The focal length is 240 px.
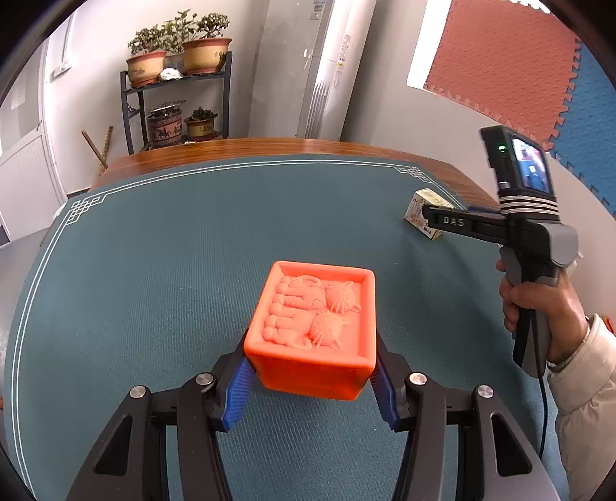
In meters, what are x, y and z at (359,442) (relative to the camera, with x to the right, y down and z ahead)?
(0.031, 0.112, 0.123)

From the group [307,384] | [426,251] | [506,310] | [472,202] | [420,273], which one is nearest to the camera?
[307,384]

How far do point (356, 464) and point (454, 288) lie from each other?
0.21 metres

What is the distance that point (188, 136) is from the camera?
42.24 inches

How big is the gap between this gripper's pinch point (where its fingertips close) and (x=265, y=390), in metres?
0.06

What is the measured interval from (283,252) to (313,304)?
135 mm

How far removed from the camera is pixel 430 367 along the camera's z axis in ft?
0.54

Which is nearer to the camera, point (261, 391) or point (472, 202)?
point (261, 391)

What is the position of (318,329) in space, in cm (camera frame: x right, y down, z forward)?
(0.3, 2.4, 9.3)

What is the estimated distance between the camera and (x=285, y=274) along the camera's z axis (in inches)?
4.57

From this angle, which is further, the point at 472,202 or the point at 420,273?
the point at 472,202

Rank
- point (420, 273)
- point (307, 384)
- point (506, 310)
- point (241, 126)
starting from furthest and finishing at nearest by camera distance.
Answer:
point (241, 126) > point (420, 273) > point (506, 310) > point (307, 384)

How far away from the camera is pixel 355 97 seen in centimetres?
112.0

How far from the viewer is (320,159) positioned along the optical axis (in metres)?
0.41

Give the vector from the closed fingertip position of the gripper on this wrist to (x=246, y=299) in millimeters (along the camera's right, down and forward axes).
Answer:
(-52, -11, 56)

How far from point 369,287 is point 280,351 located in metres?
0.05

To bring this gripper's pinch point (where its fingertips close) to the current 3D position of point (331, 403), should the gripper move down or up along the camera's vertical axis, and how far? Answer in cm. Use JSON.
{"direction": "down", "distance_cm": 5.4}

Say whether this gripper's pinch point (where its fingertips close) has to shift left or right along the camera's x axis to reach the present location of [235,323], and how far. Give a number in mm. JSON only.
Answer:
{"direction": "left", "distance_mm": 58}

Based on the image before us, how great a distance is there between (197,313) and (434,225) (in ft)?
0.73

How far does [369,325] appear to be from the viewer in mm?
94

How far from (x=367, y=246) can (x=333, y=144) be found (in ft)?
1.18

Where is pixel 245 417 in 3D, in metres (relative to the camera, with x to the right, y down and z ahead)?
(-0.042, 0.093, 0.125)

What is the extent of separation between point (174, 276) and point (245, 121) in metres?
1.41

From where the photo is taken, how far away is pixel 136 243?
0.678 feet

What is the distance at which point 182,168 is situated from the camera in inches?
12.98

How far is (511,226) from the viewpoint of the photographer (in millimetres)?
125

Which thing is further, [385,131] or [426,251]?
[385,131]
